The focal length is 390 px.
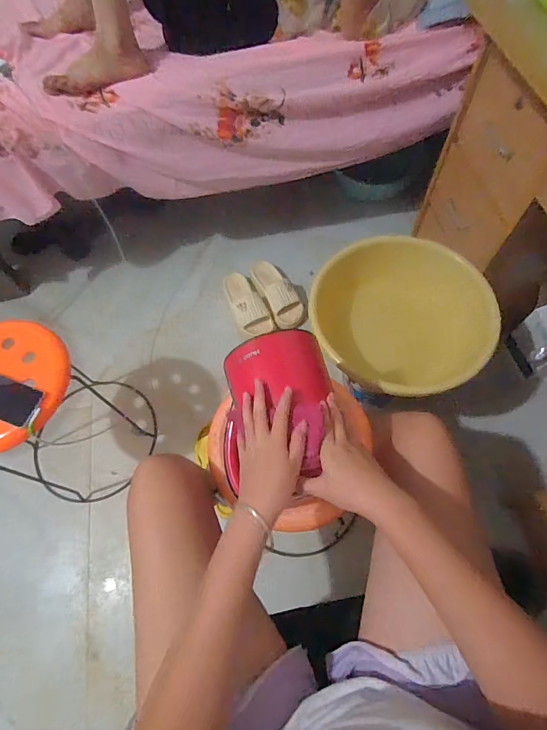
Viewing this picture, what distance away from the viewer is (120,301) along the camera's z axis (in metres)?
1.318

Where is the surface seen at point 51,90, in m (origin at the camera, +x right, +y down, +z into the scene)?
(-0.502, -0.621, 0.876)

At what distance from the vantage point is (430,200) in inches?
41.50

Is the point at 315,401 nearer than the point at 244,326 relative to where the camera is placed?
Yes

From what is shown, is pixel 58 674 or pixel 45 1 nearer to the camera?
pixel 58 674

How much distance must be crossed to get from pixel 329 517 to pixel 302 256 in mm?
1043

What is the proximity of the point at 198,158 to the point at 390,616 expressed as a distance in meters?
1.084

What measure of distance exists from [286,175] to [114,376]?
2.598 feet

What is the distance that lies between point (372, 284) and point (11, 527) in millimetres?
1120

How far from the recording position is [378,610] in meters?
0.518

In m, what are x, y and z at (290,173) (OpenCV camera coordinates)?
(0.049, -0.547, 1.108)

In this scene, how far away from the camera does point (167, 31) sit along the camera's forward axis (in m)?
0.935

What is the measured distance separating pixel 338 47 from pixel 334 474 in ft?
3.197

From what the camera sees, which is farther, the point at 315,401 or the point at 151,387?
the point at 151,387

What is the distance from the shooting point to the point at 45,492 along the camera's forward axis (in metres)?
1.036

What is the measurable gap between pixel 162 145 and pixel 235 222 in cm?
42.8

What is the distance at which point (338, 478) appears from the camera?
457 millimetres

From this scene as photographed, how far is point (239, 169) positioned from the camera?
108.6 centimetres

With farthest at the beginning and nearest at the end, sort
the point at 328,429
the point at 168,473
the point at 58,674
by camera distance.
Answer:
1. the point at 58,674
2. the point at 168,473
3. the point at 328,429

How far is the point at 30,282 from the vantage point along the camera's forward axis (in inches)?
52.96

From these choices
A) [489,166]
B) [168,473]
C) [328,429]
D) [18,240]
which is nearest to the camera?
[328,429]

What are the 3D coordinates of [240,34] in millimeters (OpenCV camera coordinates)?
(-77, -780, 914)

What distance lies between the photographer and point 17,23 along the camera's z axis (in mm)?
1034
